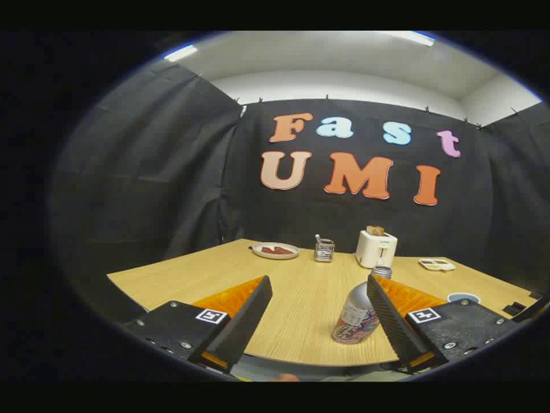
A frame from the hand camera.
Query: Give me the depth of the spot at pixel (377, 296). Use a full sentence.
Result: The spot at pixel (377, 296) is at a depth of 4.0 inches.
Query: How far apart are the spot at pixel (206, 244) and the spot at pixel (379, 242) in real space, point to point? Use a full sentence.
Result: The straight-line distance between the spot at pixel (206, 244) and the spot at pixel (379, 242) is 38.0 inches.
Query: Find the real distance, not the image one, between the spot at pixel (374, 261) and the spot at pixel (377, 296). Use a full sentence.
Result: Going straight from the spot at pixel (374, 261) to the spot at pixel (377, 296) covers 24.0 inches.
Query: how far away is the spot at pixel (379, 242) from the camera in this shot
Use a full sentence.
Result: The depth at the spot at pixel (379, 242) is 23.9 inches.
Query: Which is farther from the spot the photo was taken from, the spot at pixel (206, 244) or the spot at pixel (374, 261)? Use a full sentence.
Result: Between the spot at pixel (206, 244) and the spot at pixel (374, 261), the greater distance from the camera belongs to the spot at pixel (206, 244).
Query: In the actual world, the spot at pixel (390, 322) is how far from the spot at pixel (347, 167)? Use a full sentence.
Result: A straight line from the spot at pixel (390, 322) to the spot at pixel (347, 167) would be 36.1 inches long.
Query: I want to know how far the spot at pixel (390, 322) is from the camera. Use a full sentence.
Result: The distance from the camera to the spot at pixel (390, 322) is 2.8 inches.
